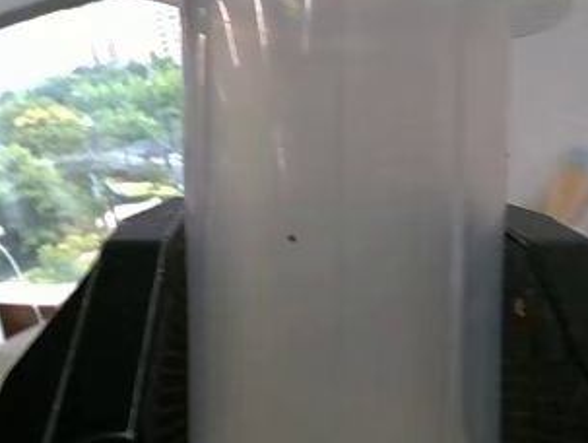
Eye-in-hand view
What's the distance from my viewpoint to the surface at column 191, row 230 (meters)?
0.083 m
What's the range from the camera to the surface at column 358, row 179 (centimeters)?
7.6 cm
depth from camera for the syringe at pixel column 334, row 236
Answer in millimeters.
77 mm
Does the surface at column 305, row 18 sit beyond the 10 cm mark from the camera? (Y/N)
N
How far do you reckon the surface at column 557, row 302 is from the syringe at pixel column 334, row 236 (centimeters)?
2.2 cm
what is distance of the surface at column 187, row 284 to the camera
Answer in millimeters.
83 mm
